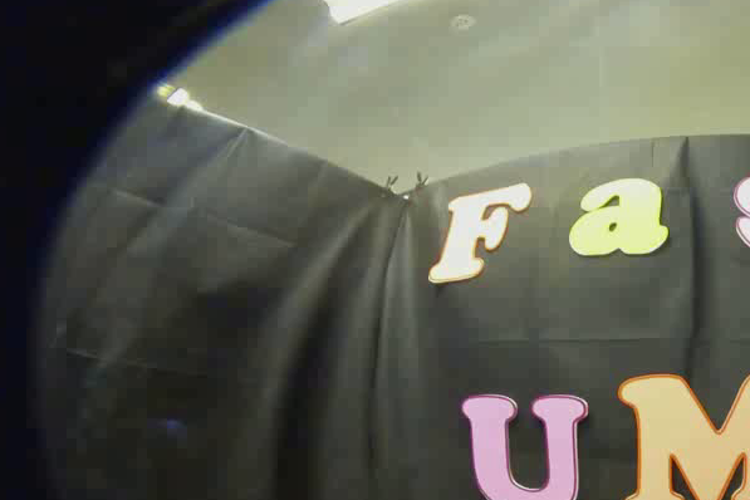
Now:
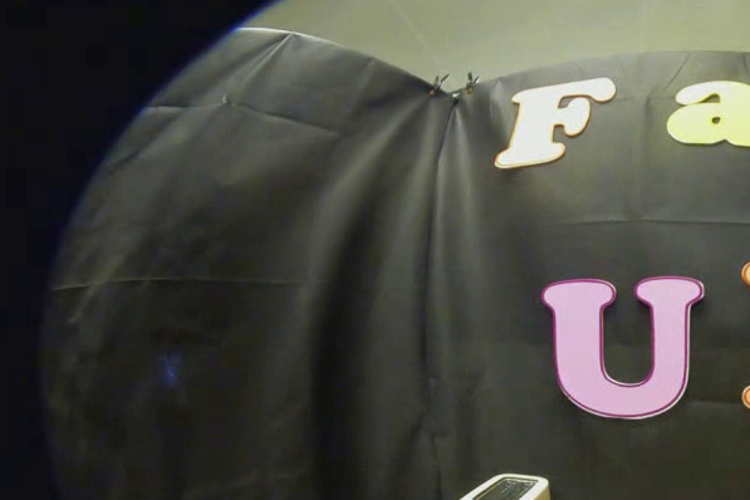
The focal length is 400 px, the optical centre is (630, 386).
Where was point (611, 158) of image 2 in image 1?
[519, 274]
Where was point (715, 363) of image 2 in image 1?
[603, 473]
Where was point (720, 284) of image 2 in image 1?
[605, 401]
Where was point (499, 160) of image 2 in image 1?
[431, 274]
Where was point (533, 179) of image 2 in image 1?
[457, 294]
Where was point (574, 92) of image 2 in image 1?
[497, 200]
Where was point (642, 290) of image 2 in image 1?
[537, 408]
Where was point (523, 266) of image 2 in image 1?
[448, 378]
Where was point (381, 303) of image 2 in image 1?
[334, 402]
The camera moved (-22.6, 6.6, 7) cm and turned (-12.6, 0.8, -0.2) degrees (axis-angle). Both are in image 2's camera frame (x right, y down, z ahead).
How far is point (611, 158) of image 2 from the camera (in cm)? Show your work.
Same point in image 1: (519, 274)
Lens distortion: too large to triangulate
Estimated depth ≈ 71.4 cm
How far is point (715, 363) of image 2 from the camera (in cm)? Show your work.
Same point in image 1: (603, 473)
Lens distortion: too large to triangulate
Estimated depth ≈ 72.6 cm
